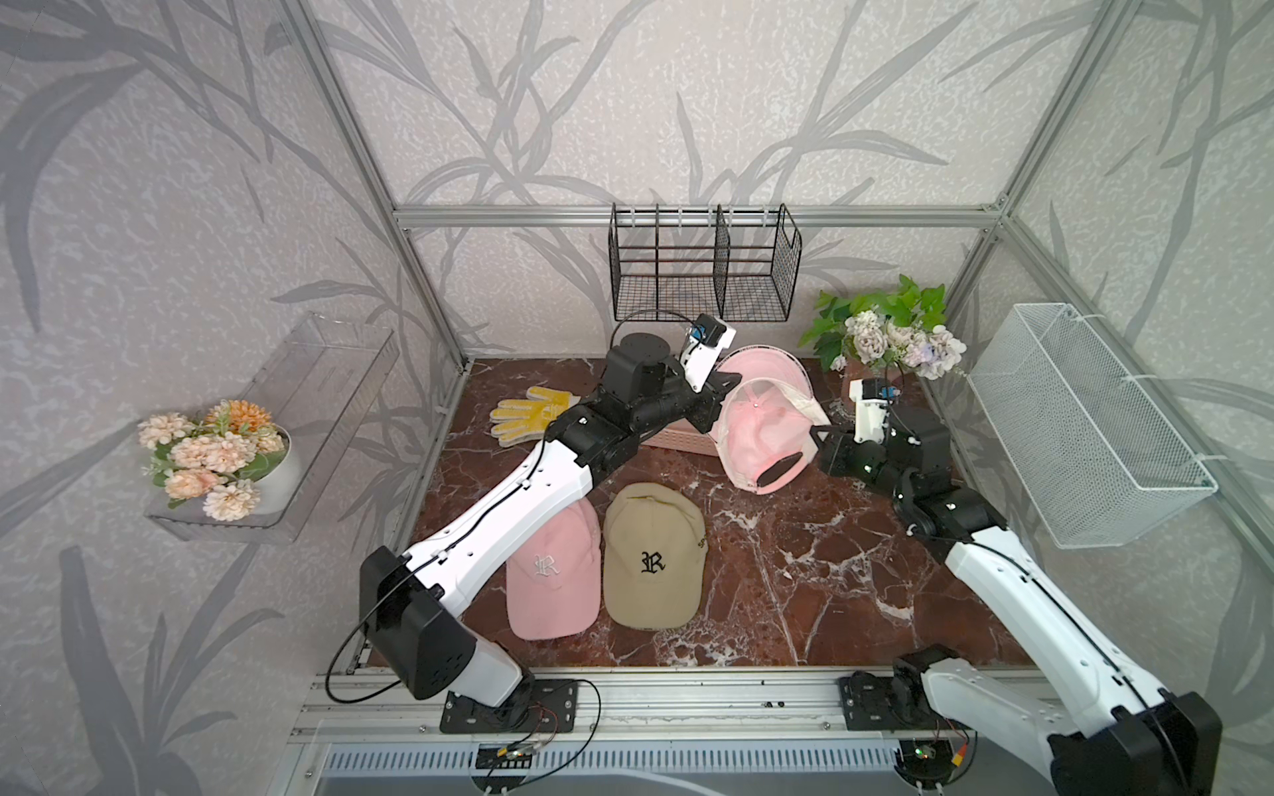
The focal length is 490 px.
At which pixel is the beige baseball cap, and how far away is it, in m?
(654, 539), 0.830 m
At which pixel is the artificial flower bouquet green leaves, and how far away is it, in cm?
(905, 326), 87.0 cm
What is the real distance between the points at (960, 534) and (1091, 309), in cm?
52.7
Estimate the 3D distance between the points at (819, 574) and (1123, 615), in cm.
43.9
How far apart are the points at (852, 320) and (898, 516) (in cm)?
43.1
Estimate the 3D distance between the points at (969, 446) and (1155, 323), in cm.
47.0
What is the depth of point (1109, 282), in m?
0.759
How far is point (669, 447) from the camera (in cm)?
103.7
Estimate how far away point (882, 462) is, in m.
0.639
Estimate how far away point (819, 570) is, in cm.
89.4
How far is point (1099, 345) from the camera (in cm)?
73.1
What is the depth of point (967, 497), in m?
0.557
